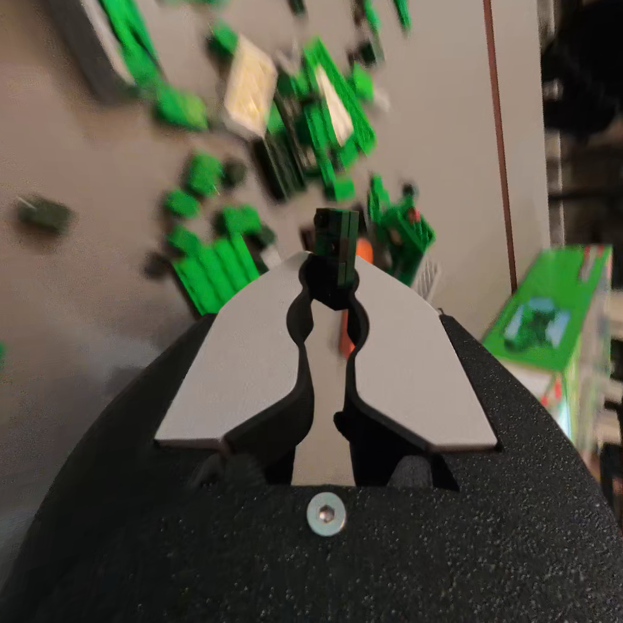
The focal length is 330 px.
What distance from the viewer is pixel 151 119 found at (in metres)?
0.12

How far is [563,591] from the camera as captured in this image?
1.73 inches

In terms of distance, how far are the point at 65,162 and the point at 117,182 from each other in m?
0.01

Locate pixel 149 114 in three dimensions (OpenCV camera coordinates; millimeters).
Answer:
(-59, -74, 121)

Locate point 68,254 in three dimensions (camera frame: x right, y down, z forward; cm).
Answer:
(-7.9, -2.0, 11.2)

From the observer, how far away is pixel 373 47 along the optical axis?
18.1 centimetres

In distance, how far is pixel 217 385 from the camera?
0.08 metres

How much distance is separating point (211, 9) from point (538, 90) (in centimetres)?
45.9

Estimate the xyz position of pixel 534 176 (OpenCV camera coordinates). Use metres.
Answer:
(0.295, -0.181, 0.408)

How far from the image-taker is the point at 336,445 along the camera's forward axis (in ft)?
0.69

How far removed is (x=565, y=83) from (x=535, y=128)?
119.6 cm

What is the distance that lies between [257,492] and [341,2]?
23.5 cm

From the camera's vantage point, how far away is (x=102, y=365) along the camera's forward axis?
0.12 m

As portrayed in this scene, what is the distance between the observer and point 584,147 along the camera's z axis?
2855mm

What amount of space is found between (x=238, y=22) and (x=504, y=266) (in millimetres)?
353

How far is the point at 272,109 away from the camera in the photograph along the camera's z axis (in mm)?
144

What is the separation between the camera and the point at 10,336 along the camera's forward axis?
0.11 m
